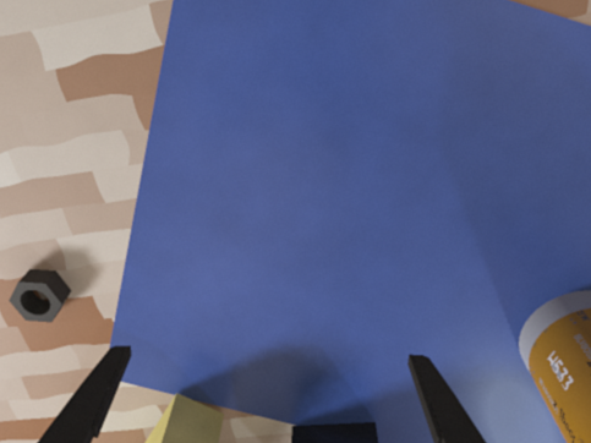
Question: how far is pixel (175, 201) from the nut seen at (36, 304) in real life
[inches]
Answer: It comes to 4.2in.

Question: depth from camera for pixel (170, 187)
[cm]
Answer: Estimated at 27.2cm.

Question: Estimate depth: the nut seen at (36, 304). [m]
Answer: Close to 0.300m.

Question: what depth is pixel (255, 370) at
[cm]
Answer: I'd estimate 32.4cm.

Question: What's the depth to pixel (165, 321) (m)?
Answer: I'd say 0.309m.

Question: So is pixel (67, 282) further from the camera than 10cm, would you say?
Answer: Yes

